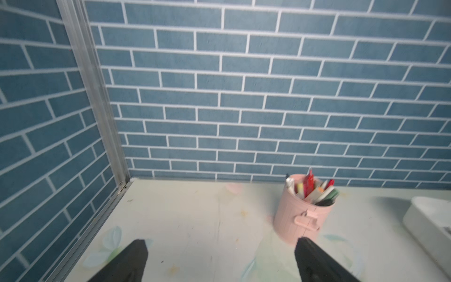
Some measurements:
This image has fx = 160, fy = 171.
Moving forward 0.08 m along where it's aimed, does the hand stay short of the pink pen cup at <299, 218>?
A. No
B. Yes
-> B
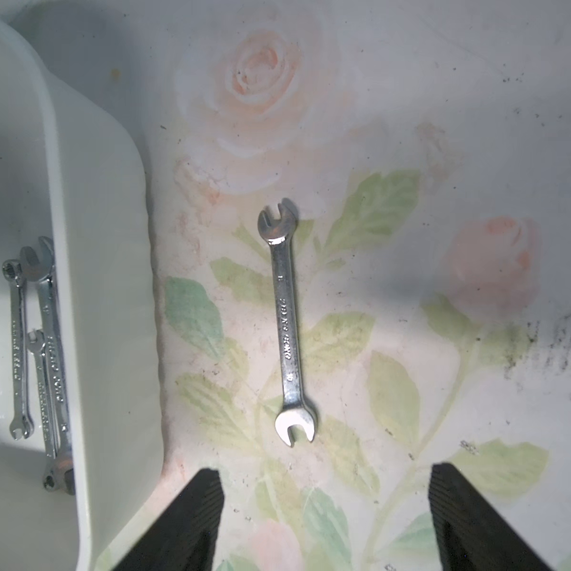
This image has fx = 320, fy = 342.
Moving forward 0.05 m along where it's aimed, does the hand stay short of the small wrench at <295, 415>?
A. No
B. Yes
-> B
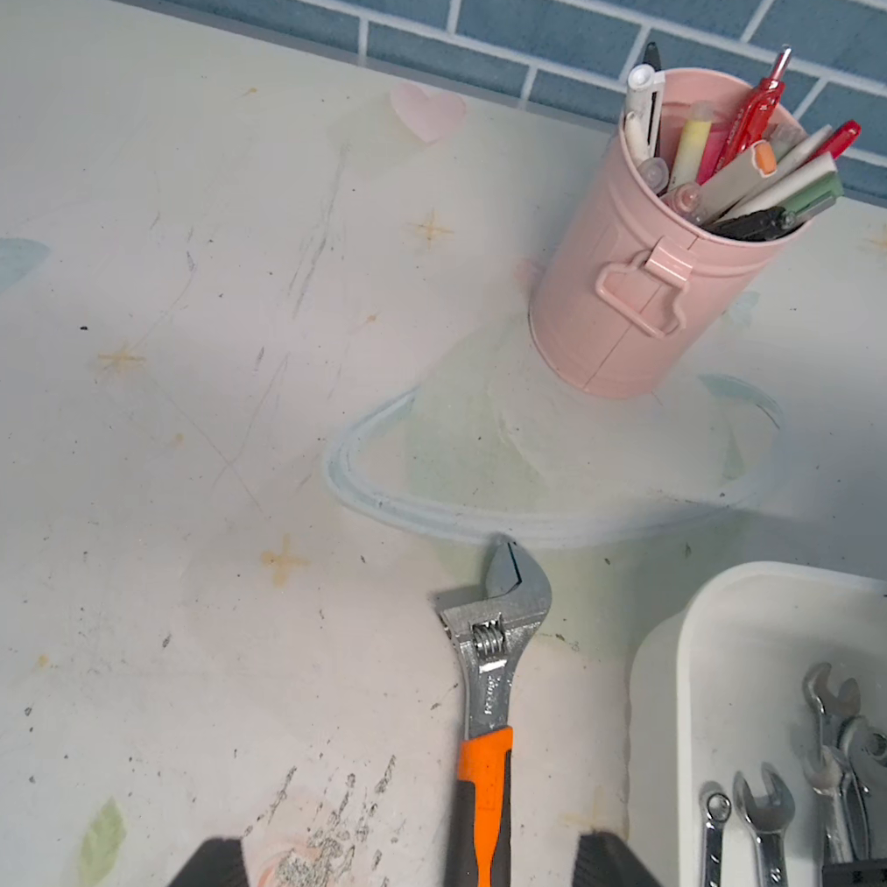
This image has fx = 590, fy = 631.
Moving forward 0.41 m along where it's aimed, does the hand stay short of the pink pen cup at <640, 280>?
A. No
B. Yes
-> A
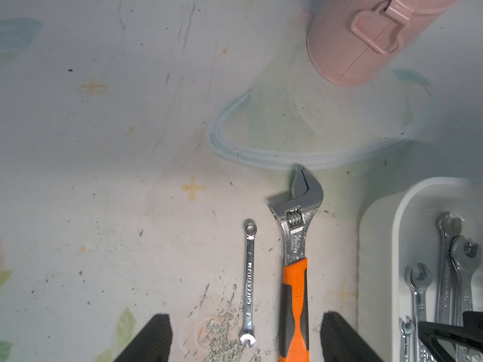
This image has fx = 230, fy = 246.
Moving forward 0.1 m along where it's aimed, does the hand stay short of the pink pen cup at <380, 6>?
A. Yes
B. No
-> A
